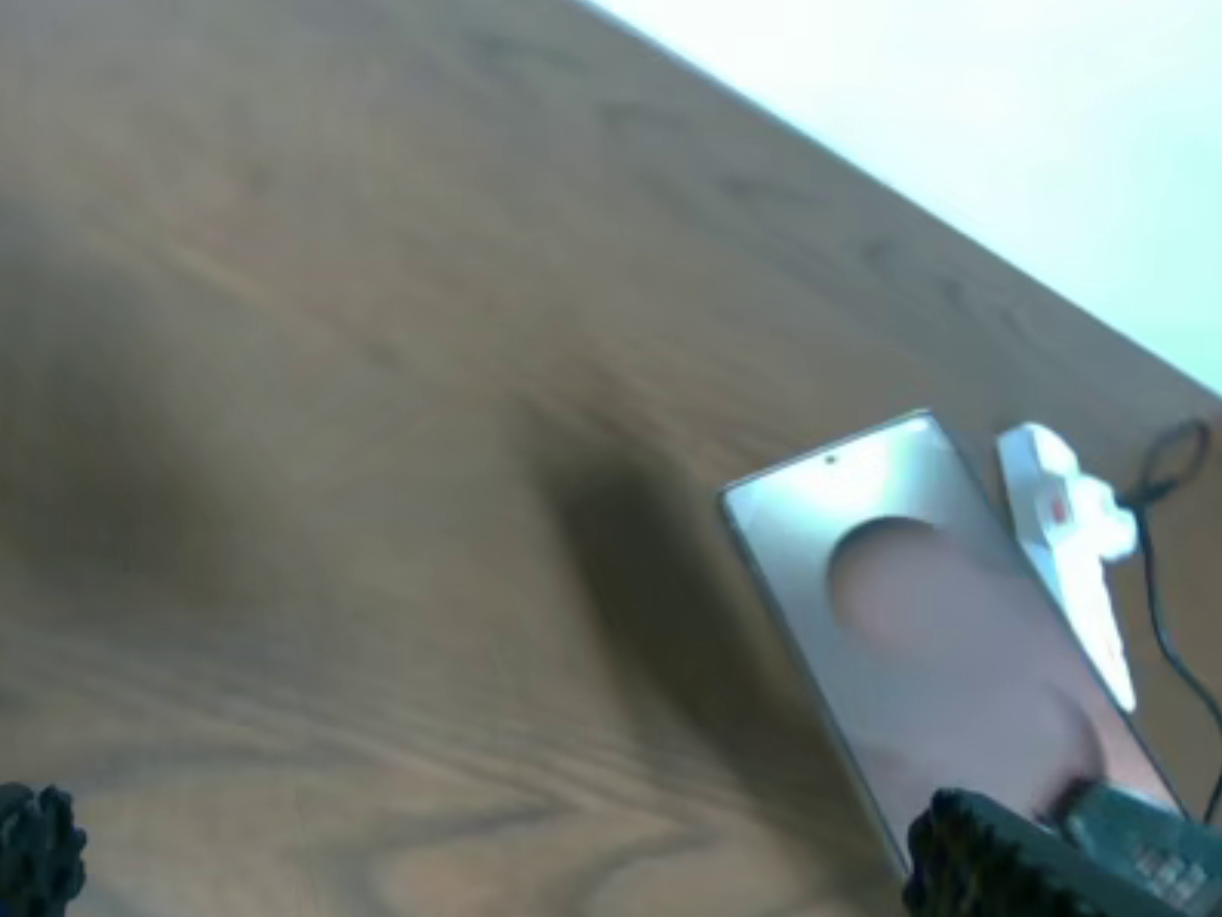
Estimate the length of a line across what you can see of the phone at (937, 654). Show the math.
True size ≈ 7.5 cm
Edges: (824, 710), (1050, 599)
Size in the image = √((1050 − 824)² + (710 − 599)²) = 252 px
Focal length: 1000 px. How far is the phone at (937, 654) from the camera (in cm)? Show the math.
Depth = focal length × true size ÷ size in the image = 1000 × 7.5 ÷ 252 = 29.8 cm
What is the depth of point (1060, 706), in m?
0.28
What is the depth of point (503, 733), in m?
0.41
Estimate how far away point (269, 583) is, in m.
0.39
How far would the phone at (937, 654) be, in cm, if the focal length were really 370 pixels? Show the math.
Depth = focal length × true size ÷ size in the image = 370 × 7.5 ÷ 252 = 11.0 cm
